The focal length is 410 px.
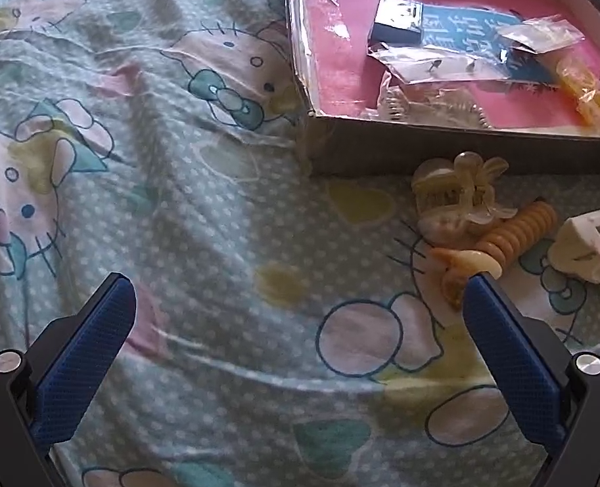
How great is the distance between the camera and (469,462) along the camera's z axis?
0.140 meters

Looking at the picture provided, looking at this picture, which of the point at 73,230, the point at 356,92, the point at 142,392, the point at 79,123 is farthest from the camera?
the point at 356,92

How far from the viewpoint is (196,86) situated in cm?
19.7

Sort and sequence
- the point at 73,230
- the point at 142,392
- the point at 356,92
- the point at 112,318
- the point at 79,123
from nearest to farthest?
the point at 112,318, the point at 142,392, the point at 73,230, the point at 79,123, the point at 356,92

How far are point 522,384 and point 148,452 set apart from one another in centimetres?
12.8

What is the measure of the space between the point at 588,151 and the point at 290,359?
0.601 ft

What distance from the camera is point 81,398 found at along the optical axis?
0.260 feet

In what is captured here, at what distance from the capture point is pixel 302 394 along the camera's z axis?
5.64 inches

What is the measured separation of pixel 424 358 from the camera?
0.153m

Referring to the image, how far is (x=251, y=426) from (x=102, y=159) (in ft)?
0.446

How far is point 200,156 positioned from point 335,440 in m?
0.134

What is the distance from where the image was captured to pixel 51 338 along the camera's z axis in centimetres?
7.8

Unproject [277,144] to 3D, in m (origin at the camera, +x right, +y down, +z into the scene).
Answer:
(-0.011, -0.048, 0.191)

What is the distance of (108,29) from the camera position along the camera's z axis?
0.747 feet

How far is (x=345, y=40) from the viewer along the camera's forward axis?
230 millimetres

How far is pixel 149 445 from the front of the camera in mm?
134

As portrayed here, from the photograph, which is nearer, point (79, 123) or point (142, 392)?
point (142, 392)

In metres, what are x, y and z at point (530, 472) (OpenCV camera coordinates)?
(0.100, 0.108, 0.140)

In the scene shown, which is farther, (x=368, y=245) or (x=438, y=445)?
(x=368, y=245)

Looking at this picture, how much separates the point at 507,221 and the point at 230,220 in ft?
0.403

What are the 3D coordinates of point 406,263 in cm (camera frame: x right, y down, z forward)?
(4.5, 0.9, 17.0)

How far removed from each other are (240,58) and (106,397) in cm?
18.9
